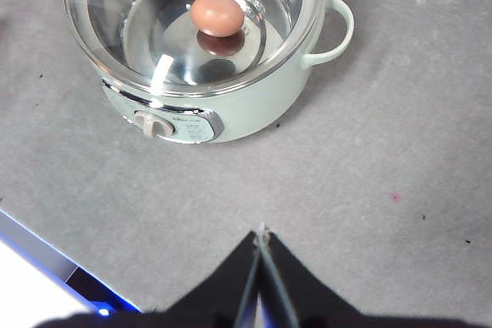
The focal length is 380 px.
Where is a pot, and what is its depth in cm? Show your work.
Pixel: (186, 85)
Endpoints: (85, 52), (342, 52)
Size in the image = 342 - 85 = 257 px
Physical size ≈ 22.7 cm
Depth = focal length * physical size / size in the image = 380 * 22.7 / 257 = 33.6 cm
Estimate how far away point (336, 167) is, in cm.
44.8
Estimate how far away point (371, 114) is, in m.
0.464
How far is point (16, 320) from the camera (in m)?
0.407
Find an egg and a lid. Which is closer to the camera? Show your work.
Egg: at (217, 14), depth ≈ 37.0 cm
Lid: at (133, 26), depth ≈ 43.4 cm
Depths: 37.0 < 43.4
Answer: egg
